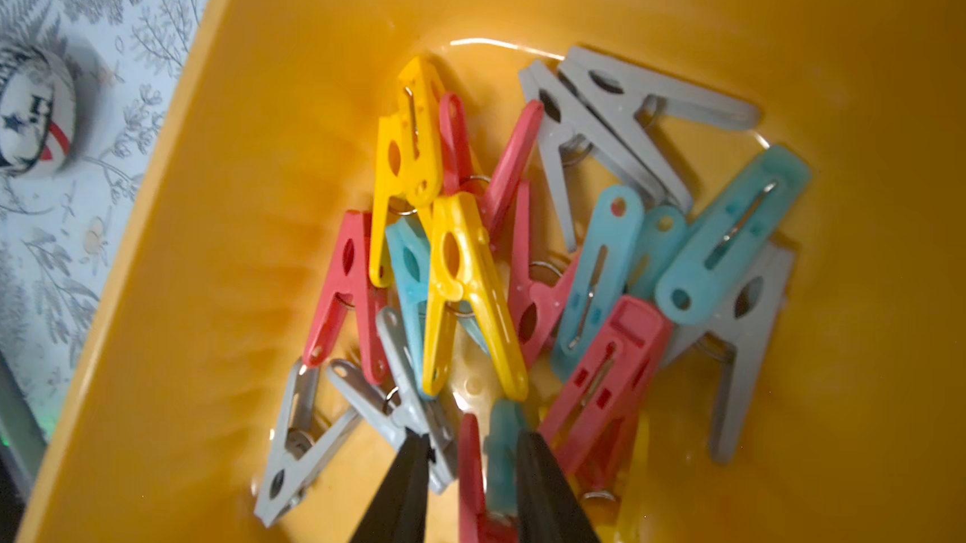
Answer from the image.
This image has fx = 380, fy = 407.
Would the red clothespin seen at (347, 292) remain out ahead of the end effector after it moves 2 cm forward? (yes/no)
Yes

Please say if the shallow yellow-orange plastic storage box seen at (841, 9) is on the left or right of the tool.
right

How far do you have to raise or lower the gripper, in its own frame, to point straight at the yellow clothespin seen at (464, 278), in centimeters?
3.0 up

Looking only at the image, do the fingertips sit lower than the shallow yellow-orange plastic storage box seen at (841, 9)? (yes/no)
Yes

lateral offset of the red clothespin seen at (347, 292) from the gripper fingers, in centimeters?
4.4 left

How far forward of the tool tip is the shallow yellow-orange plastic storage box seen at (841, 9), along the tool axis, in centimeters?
2.8

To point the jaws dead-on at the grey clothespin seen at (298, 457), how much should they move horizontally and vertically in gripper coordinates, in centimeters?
6.4 left, 4.0 down

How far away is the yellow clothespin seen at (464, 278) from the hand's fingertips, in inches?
1.6

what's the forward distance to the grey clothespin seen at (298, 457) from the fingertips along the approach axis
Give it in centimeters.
2.7

